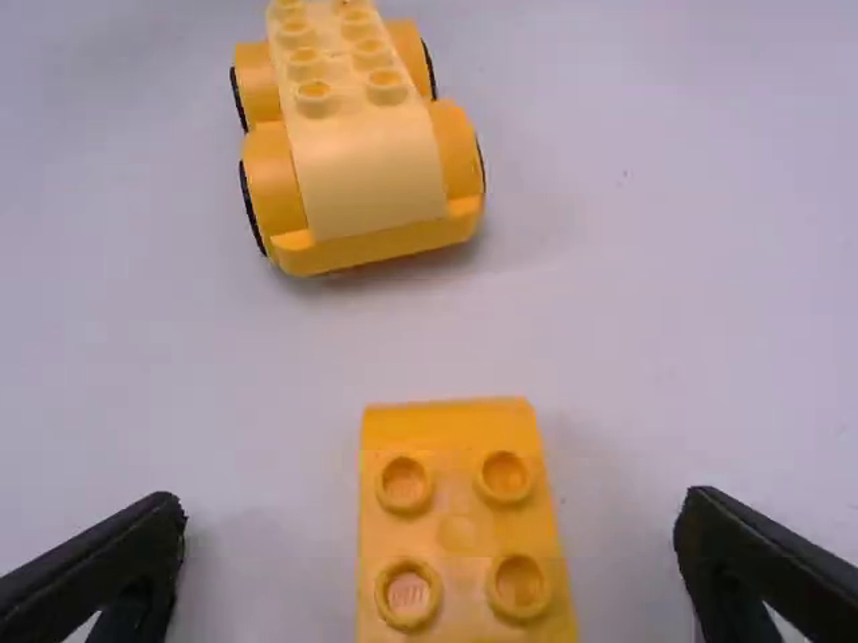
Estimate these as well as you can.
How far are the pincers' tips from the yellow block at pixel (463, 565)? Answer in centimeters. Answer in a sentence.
The distance from the fingertips to the yellow block at pixel (463, 565) is 1.8 centimeters.
